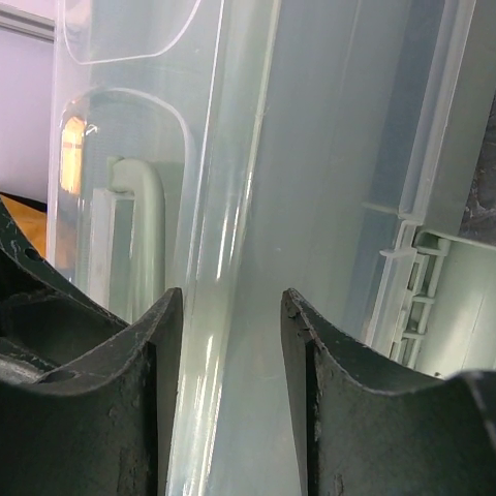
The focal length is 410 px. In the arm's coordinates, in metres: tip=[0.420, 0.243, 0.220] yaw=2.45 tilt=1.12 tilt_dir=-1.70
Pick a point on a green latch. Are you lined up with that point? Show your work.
Green latch: at (456, 300)
Where the gripper would land if lowered straight down: (337, 282)
Offset right in the image ≈ 0.039 m
Offset up in the image ≈ -0.009 m
Image right, in the arm's axes = (cos(yaw), sin(yaw)) = (cos(2.45), sin(2.45)) = (-0.770, 0.638)
Image up, in the arm's axes = (-sin(yaw), cos(yaw)) = (-0.638, -0.770)
Move = offset right × image right + offset up × image up = 0.039 × (-0.770, 0.638) + (-0.009) × (-0.638, -0.770) = (-0.024, 0.032) m
New position = tip + move = (0.420, 0.243) + (-0.024, 0.032) = (0.396, 0.275) m
Length of the move = √((-0.024)² + 0.032²) = 0.040 m
Lined up (within 0.02 m)? 0.040 ≥ 0.02, so no
